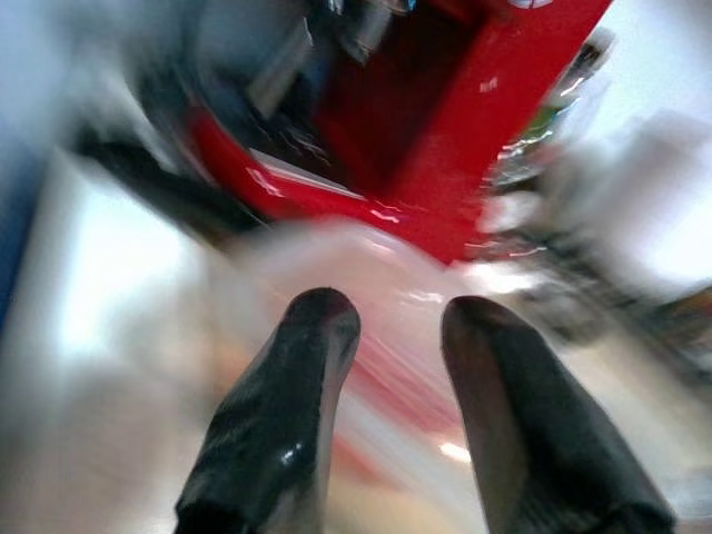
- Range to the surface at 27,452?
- Somewhere near 5.7 in.
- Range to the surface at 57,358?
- Somewhere near 6.7 in.
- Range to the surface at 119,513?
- Somewhere near 5.4 in.
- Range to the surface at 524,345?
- Somewhere near 3.0 in.
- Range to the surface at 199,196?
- Somewhere near 10.7 in.
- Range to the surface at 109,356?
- Somewhere near 7.1 in.
